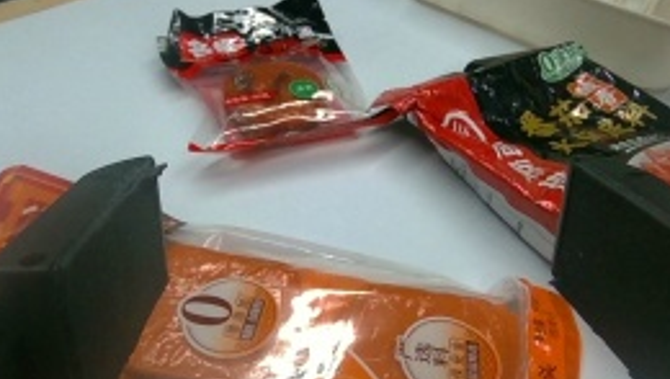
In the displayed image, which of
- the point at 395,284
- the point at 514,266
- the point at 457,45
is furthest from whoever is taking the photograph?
the point at 457,45

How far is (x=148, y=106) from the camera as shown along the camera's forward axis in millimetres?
332

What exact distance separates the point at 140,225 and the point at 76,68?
1.007 feet

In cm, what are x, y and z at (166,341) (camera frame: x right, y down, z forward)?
(-5.9, 5.4, 19.4)

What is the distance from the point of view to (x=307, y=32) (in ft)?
1.280

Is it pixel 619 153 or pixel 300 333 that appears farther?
pixel 619 153

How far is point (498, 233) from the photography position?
0.901ft

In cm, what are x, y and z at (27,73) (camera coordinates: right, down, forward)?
(-19.3, -7.3, 35.0)

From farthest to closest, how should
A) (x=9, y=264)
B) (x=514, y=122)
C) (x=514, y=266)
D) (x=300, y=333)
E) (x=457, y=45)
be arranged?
(x=457, y=45) → (x=514, y=122) → (x=514, y=266) → (x=300, y=333) → (x=9, y=264)

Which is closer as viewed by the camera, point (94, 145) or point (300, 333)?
point (300, 333)

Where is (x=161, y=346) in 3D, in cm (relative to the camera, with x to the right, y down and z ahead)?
(-6.1, 5.5, 19.3)

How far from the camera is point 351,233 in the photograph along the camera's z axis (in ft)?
0.876

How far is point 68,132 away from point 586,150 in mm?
281

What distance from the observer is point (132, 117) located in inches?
12.75

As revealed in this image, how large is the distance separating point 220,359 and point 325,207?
0.109m

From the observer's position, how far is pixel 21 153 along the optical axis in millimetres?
294

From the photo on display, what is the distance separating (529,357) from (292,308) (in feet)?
0.299

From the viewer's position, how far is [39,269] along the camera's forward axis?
68mm

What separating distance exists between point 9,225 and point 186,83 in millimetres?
137

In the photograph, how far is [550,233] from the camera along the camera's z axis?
0.249 meters

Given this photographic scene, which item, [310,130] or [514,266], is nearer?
[514,266]

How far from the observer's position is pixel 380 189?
292 millimetres

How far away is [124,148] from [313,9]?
0.548 feet
